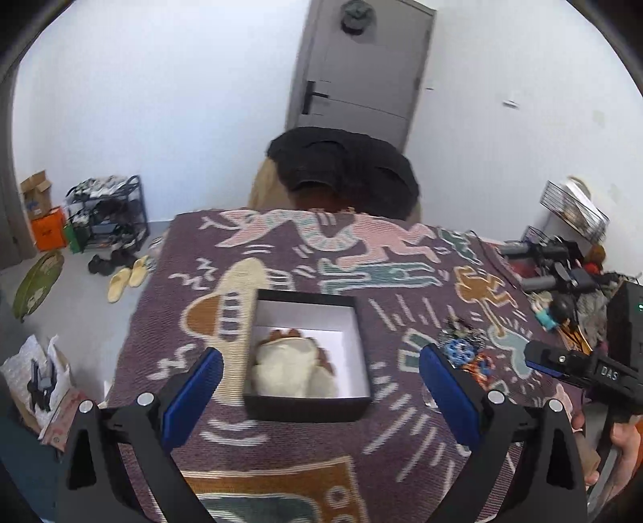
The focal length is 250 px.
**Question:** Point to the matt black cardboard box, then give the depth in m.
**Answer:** x=305, y=409, 0.176m

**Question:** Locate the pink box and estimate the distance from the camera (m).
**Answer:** not in this picture

